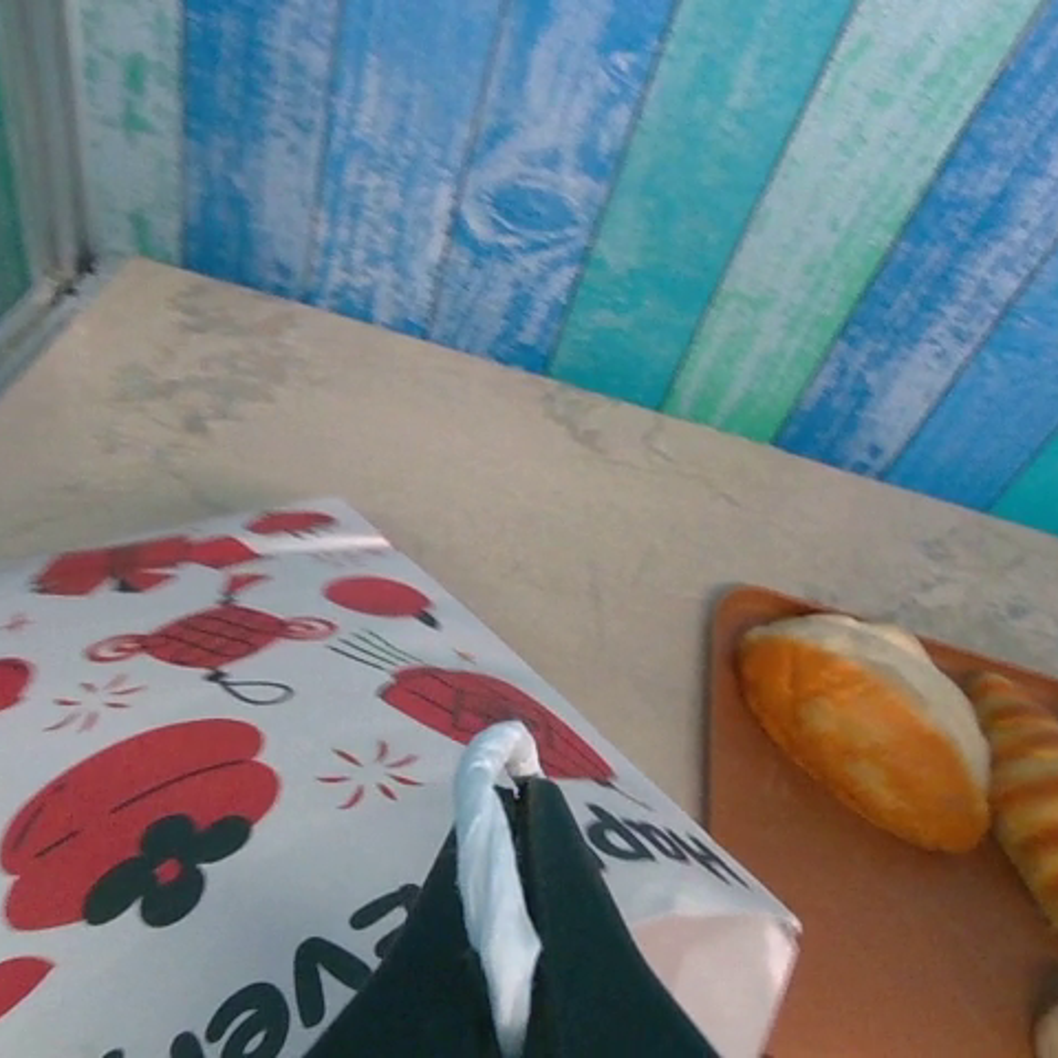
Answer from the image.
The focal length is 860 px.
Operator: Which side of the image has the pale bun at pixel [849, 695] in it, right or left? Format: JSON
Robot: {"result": "right"}
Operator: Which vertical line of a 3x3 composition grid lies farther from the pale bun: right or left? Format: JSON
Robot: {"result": "left"}
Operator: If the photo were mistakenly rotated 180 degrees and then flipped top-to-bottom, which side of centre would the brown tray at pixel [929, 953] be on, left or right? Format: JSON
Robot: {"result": "left"}
